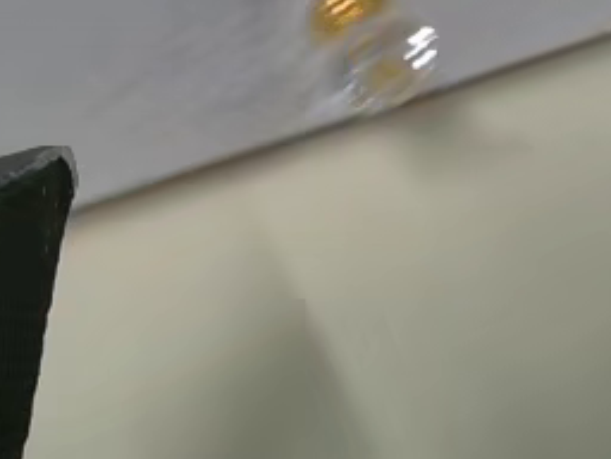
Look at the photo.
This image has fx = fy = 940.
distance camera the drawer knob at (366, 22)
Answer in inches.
6.2 in
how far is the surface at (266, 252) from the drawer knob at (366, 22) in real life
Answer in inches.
1.7 in
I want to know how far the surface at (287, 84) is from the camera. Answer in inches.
6.4 in
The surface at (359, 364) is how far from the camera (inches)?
5.9 in
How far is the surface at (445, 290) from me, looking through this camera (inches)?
6.2 in
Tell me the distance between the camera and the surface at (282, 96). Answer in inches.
6.4 in
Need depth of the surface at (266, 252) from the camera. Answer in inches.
6.6 in
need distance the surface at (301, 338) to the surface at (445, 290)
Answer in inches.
1.0 in
